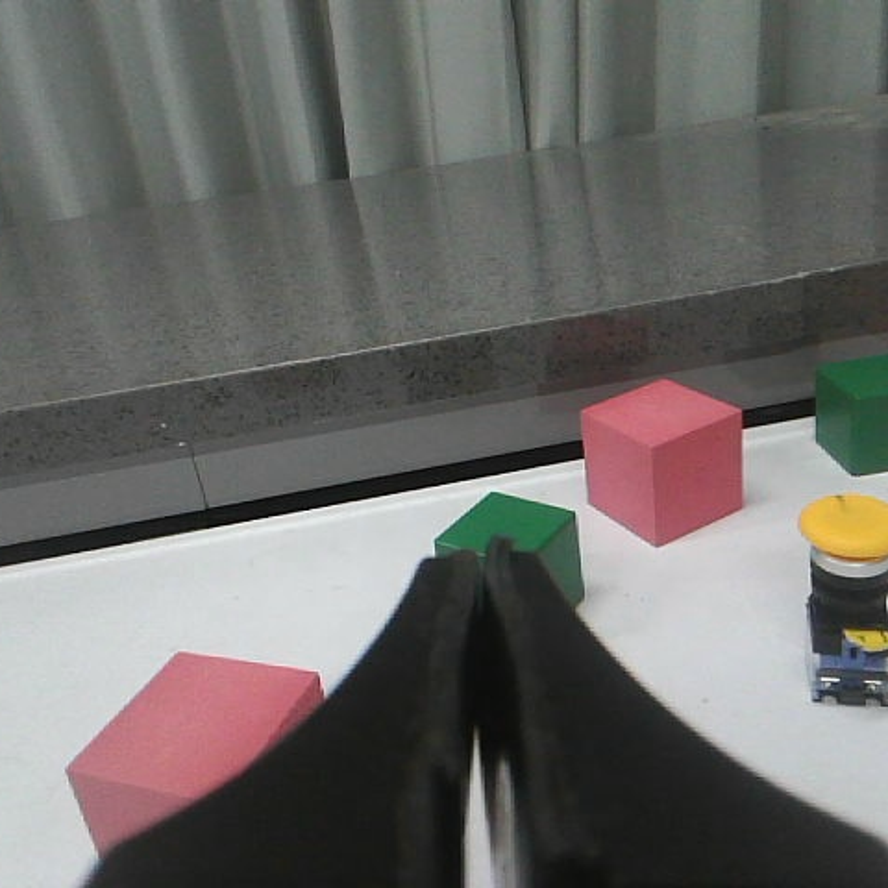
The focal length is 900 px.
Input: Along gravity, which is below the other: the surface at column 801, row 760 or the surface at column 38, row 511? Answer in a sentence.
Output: The one that's lower is the surface at column 801, row 760.
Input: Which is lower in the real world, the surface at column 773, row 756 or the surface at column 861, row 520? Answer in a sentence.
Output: Of the surface at column 773, row 756 and the surface at column 861, row 520, the surface at column 773, row 756 is lower.
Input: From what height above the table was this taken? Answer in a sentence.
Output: The camera is 276 millimetres above the table.
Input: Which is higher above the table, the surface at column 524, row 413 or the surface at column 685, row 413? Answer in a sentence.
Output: The one that's higher is the surface at column 685, row 413.
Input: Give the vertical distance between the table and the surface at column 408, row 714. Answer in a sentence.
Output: Relative to the table, the height of the surface at column 408, row 714 is 220 millimetres.
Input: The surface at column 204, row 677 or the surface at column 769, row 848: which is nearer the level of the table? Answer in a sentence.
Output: The one that's lower is the surface at column 204, row 677.
